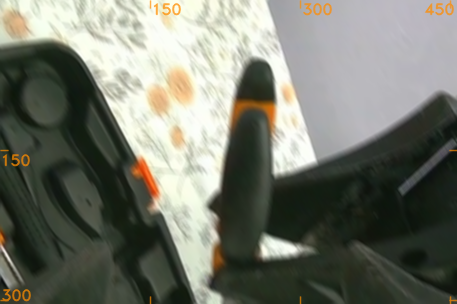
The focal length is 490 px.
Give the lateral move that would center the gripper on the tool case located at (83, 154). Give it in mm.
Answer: 108 mm left
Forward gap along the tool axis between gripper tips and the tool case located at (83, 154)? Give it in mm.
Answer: about 171 mm
